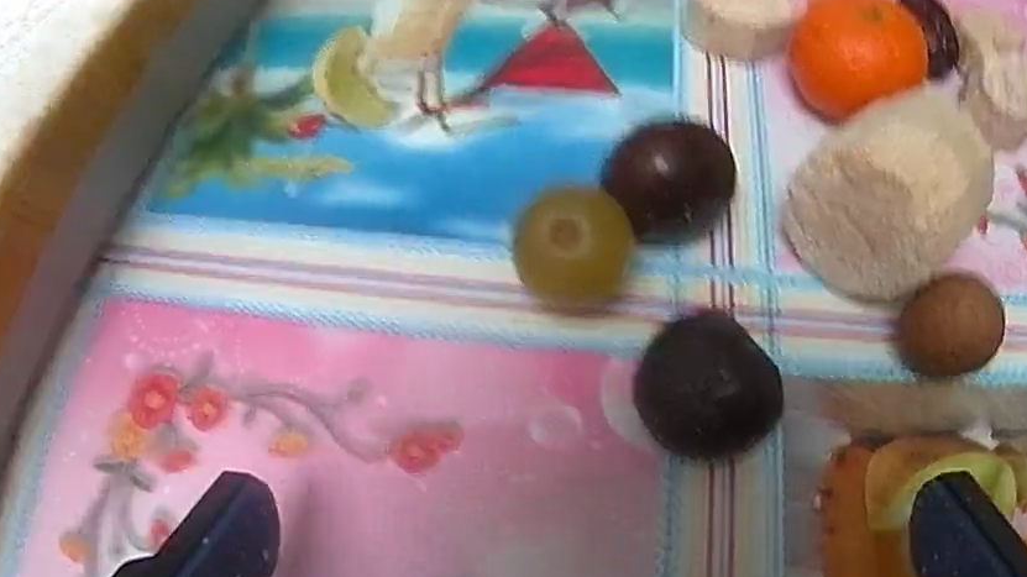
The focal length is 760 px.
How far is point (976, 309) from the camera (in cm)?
12.9
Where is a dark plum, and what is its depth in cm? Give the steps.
Pixel: (707, 384)
Opposite edges: (654, 335), (756, 447)
Size in the image = √((756 − 654)² + (447 − 335)²) = 151 px
True size ≈ 2.6 cm
Depth = focal length × true size / size in the image = 760 × 2.6 / 151 = 13.1 cm
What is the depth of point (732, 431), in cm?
12.1
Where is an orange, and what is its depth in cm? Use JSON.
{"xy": [855, 53], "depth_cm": 16.4}
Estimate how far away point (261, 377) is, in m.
0.136
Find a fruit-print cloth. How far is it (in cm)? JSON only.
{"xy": [482, 459], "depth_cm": 13.1}
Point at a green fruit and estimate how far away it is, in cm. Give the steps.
Pixel: (575, 245)
Opposite edges: (573, 184), (573, 311)
Size in the image = 311 − 184 = 127 px
True size ≈ 2.3 cm
Depth = focal length × true size / size in the image = 760 × 2.3 / 127 = 13.8 cm
